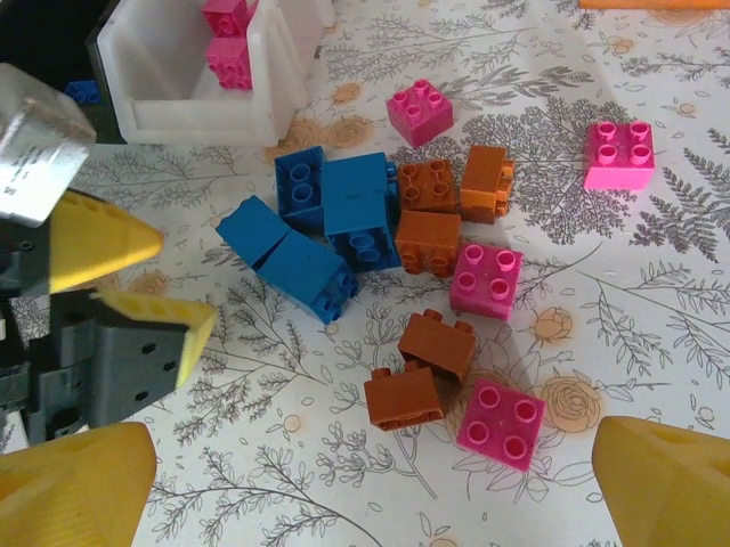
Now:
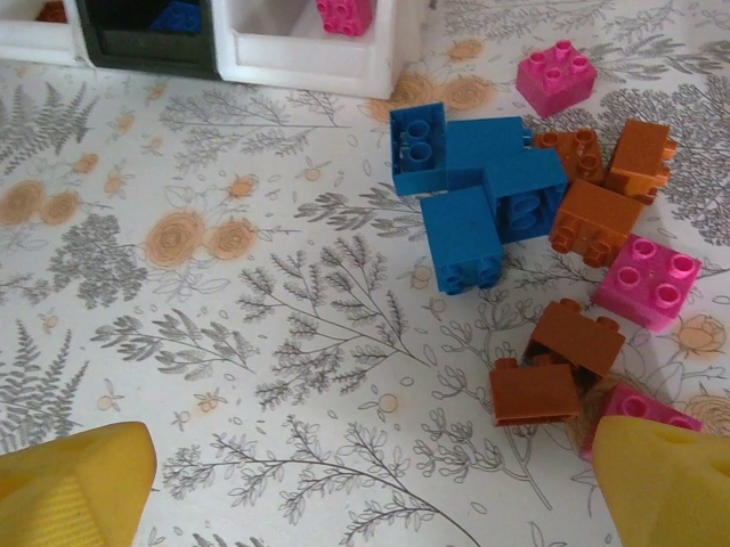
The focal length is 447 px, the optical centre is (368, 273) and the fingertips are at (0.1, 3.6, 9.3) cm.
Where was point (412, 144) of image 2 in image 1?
[295, 186]
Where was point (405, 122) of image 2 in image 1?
[289, 167]
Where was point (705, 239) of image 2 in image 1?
[552, 241]
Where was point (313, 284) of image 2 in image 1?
[221, 323]
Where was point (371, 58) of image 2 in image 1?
[253, 113]
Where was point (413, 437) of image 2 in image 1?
[315, 451]
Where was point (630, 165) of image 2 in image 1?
[475, 185]
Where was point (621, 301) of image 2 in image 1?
[467, 303]
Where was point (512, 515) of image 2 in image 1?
[404, 509]
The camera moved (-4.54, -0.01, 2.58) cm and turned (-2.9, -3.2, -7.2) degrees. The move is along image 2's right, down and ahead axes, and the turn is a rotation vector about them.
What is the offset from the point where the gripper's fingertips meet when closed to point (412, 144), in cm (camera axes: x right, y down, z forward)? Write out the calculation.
Match in image 1: (295, 186)
Lens distortion: small
With the camera's turn undone = (295, 186) rotated by (2.9, 3.2, 7.2) degrees = (333, 156)
Shift in x = 333 - 412 = -79 px
Pixels from centre = 333 - 368 = -35 px
Depth = (focal length * move right - pixels from centre * move ahead) / shift = (447 * (-4.54) - (-35) * 2.58) / (-79) = (-2029.38 - (-90.3)) / (-79) = -1939.08 / (-79) = 24.5 cm
Right of the camera = (x - centre x) * depth / focal length = (412 - 368) * 24.5 / 447 = 2.4 cm
Down from the camera = (y - centre y) * depth / focal length = (144 - 273) * 24.5 / 447 = -7.1 cm
Offset = (right, down, depth) - fingertips = (2.4, -7.1, 24.5) - (0.1, 3.6, 9.3) = (2.3, -10.7, 15.2) cm
Between the fingers? no
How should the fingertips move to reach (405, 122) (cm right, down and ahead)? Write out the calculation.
Match in image 1: (289, 167)
Lens distortion: small
With the camera's turn undone = (289, 167) rotated by (2.9, 3.2, 7.2) degrees = (329, 136)
Shift in x = 329 - 405 = -76 px
Pixels from centre = 329 - 368 = -39 px
Depth = (focal length * move right - pixels from centre * move ahead) / shift = (447 * (-4.54) - (-39) * 2.58) / (-76) = (-2029.38 - (-100.62)) / (-76) = -1928.76 / (-76) = 25.4 cm
Right of the camera = (x - centre x) * depth / focal length = (405 - 368) * 25.4 / 447 = 2.1 cm
Down from the camera = (y - centre y) * depth / focal length = (122 - 273) * 25.4 / 447 = -8.6 cm
Offset = (right, down, depth) - fingertips = (2.1, -8.6, 25.4) - (0.1, 3.6, 9.3) = (2.0, -12.2, 16.1) cm
Between the fingers? no
